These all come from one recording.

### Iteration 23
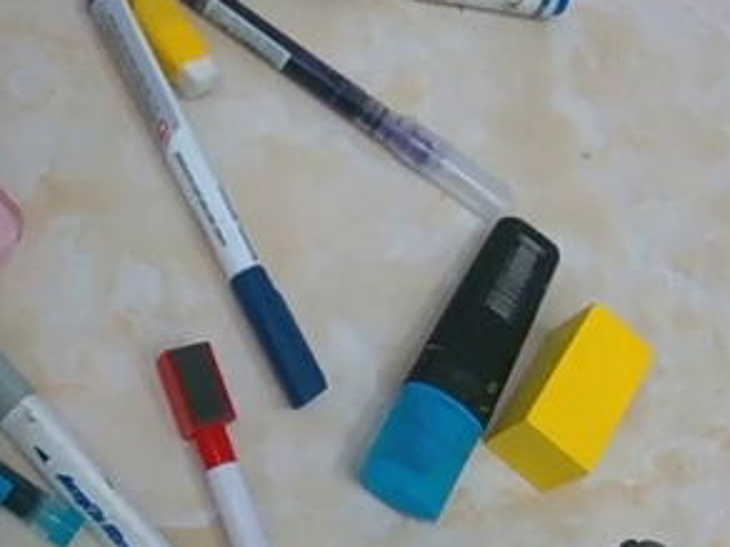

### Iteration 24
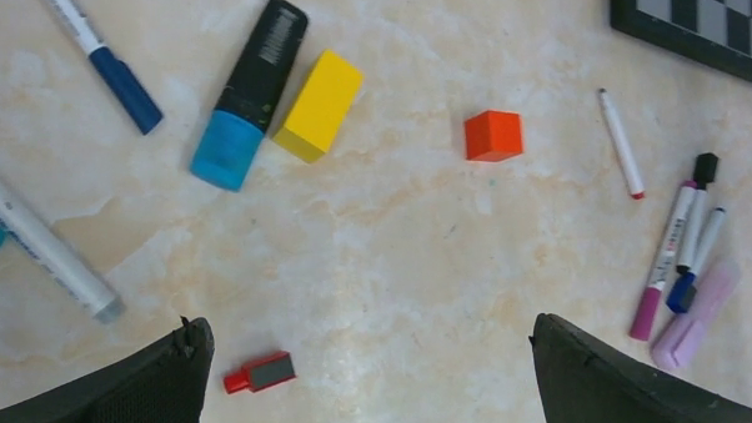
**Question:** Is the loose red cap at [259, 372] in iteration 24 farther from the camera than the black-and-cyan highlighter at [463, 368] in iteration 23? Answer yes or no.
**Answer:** No

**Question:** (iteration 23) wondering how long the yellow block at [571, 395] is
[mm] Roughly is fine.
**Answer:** Approximately 56 millimetres

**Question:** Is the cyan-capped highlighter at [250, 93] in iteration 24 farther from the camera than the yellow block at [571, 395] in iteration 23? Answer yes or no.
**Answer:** No

